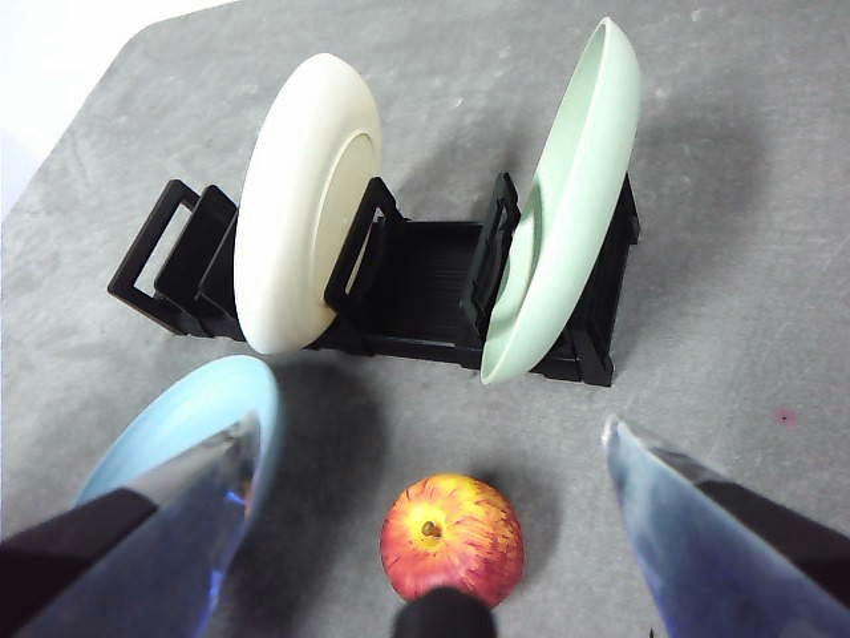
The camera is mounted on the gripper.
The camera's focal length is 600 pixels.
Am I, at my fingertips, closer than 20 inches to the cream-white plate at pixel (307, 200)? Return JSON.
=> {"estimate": true}
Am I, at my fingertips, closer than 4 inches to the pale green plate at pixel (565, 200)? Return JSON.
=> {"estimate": false}
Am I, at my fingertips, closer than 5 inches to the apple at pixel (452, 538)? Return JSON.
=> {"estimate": false}
